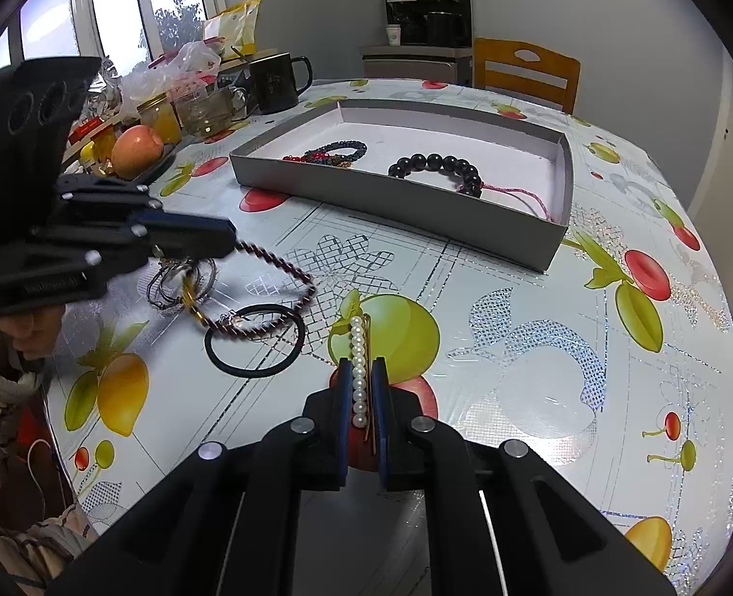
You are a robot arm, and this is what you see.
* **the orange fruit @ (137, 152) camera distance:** 30 cm.
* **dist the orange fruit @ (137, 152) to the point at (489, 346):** 50 cm.
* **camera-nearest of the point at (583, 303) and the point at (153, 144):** The point at (583, 303).
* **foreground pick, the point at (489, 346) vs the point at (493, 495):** The point at (493, 495).
